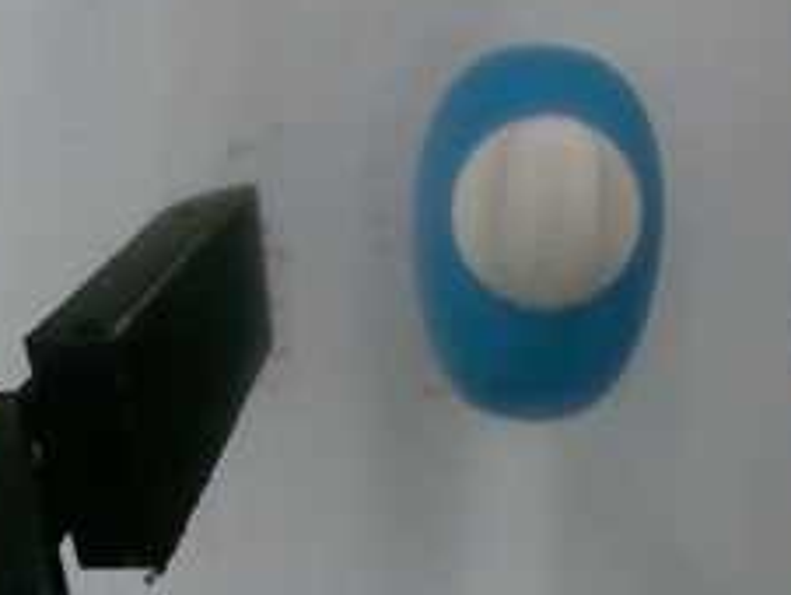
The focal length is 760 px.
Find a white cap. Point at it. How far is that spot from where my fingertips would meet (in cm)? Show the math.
Where the fingertips would meet: at (534, 250), depth ≈ 11.2 cm
White cap: at (547, 211), depth ≈ 12.4 cm
Forward = object depth - fingertip depth = 12.4 - 11.2 = 1.2 cm
Right of the fingertips ≈ 0.3 cm
Down from the fingertips ≈ -0.6 cm
Total distance = sqrt(forward^2 + right^2 + down^2) = sqrt(1.2^2 + 0.3^2 + (-0.6)^2) = 1.4 cm
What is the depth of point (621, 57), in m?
0.312
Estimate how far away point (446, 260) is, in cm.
14.9
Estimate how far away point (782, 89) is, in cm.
31.0
